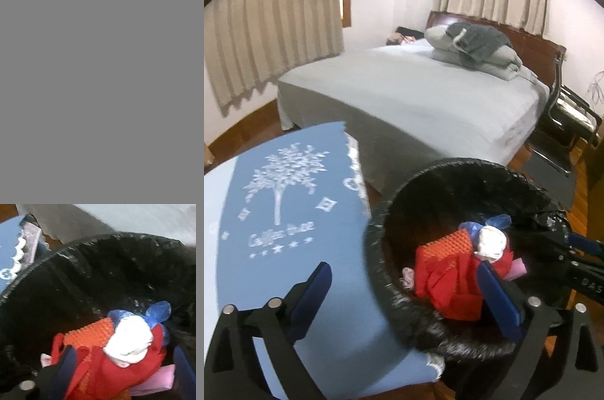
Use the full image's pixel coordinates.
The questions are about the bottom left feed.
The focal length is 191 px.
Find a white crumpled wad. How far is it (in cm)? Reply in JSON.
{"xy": [130, 340], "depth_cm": 25.4}
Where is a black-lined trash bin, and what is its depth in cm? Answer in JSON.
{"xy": [113, 247], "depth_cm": 28.7}
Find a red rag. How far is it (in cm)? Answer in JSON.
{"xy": [116, 377], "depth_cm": 24.7}
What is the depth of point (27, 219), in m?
0.452
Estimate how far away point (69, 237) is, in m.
0.833
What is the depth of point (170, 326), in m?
0.266
